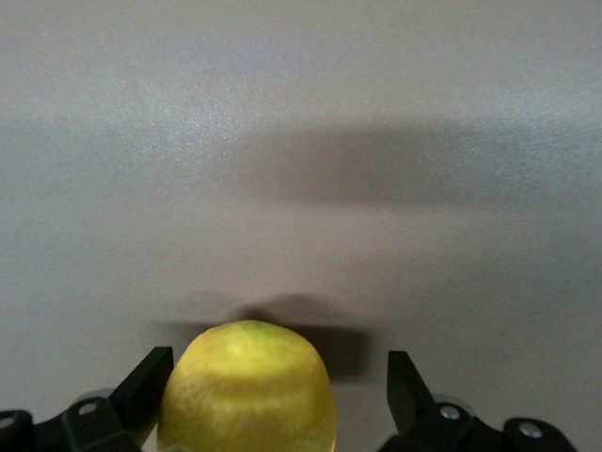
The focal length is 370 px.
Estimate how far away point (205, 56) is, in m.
0.135
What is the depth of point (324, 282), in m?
0.152
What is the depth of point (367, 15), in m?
0.130
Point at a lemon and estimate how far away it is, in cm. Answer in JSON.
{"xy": [249, 390], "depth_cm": 11.4}
